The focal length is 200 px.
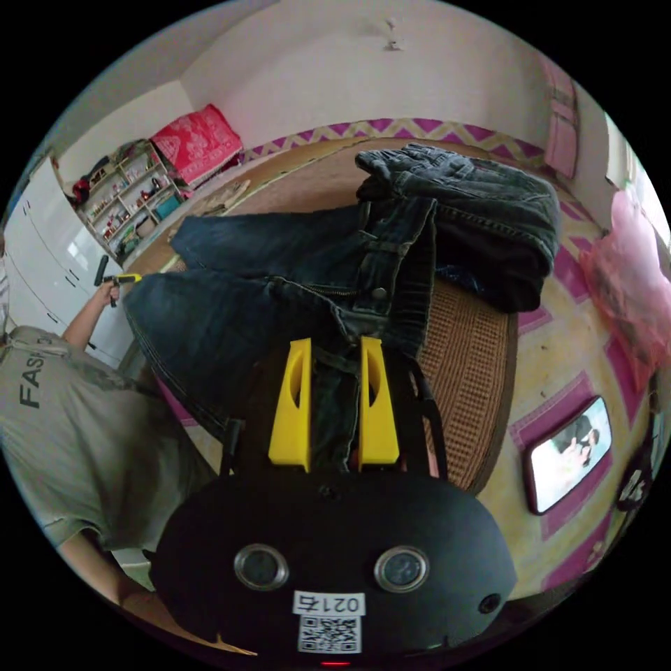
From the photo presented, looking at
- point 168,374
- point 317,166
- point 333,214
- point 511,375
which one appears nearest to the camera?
point 511,375

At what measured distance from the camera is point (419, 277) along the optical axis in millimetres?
254

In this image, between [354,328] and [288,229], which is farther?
[288,229]

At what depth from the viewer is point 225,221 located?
609 millimetres

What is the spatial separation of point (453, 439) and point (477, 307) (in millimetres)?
195

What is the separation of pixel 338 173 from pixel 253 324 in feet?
2.46

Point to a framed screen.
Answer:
(569, 450)

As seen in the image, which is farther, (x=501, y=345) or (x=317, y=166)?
(x=317, y=166)

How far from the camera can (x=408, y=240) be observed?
256 millimetres

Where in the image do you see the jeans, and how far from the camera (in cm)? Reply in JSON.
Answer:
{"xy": [279, 279], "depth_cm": 30.5}

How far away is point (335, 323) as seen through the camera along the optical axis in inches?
9.47

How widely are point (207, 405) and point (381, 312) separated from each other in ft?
0.91

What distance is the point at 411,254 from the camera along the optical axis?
26.4cm

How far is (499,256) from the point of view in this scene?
0.637 feet

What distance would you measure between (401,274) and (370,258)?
0.05m

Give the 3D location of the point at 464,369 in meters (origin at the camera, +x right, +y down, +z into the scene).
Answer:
(0.161, 0.035, 0.216)

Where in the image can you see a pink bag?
(629, 279)

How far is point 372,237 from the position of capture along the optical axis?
0.939ft

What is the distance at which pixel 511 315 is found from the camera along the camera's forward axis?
232 millimetres

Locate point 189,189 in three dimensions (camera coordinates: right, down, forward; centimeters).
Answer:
(-179.3, -187.3, 159.3)
